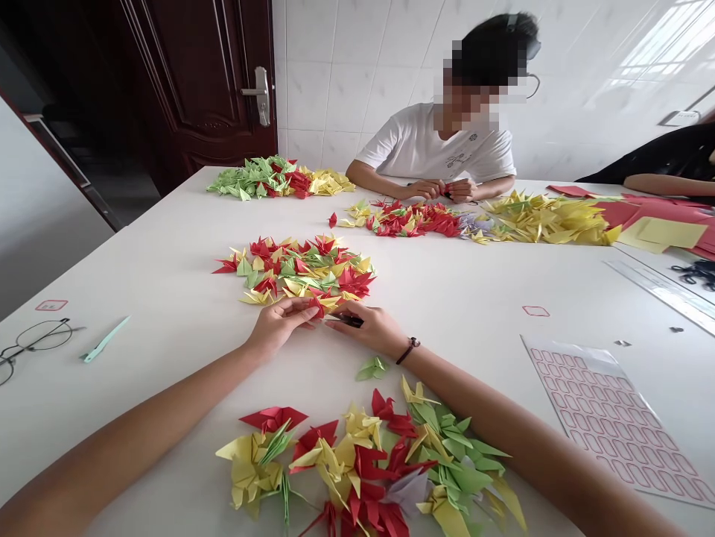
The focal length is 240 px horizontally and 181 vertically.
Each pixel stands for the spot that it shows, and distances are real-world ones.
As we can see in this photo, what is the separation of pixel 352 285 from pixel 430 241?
0.309 meters

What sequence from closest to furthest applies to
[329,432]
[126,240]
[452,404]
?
[329,432], [452,404], [126,240]

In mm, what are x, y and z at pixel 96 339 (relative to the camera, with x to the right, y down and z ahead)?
(-368, 134, 264)

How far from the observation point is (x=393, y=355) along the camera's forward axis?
32.6 cm

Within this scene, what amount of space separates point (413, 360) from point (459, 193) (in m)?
0.678

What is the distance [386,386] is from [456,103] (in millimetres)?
989

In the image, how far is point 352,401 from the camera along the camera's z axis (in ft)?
0.955

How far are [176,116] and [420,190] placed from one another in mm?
1658

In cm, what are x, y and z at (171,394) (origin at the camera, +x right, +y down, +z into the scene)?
(-19.2, 17.4, 20.8)

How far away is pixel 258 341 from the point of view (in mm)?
267

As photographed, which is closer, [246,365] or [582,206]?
[246,365]

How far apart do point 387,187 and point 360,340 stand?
70.5 centimetres

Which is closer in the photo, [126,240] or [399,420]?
[399,420]

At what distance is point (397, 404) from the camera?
0.957 feet

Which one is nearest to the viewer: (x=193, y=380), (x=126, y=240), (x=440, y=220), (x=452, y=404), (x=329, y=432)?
(x=193, y=380)

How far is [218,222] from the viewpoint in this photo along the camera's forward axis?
0.543m

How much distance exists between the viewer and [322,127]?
1622 mm

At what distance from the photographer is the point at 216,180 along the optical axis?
0.743 metres

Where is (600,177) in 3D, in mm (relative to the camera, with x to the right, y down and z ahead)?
(1298, -664, 1612)

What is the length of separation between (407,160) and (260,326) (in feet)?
3.217

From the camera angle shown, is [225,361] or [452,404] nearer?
[225,361]

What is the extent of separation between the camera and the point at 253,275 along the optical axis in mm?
392

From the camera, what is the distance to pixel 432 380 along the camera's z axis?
1.012 feet
